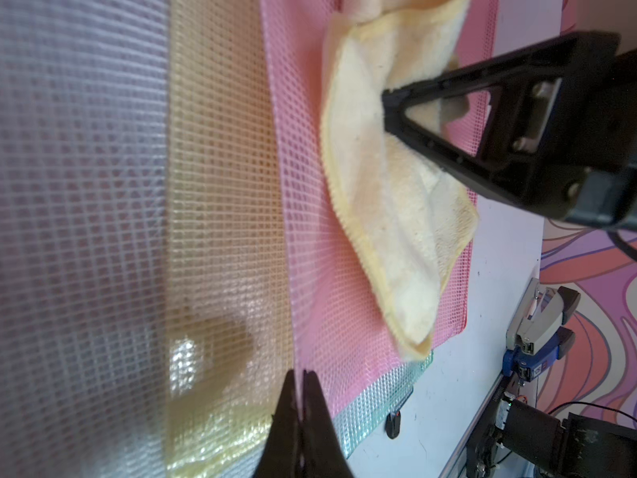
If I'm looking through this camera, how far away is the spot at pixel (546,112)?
12.5 cm.
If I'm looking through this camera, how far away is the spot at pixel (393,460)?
22.2 cm.
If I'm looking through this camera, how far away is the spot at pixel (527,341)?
40.5 cm.
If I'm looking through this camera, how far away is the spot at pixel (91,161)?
6.3 cm.
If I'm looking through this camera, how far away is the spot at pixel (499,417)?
38.3 cm.
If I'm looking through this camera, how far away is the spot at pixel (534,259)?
49.4 cm.
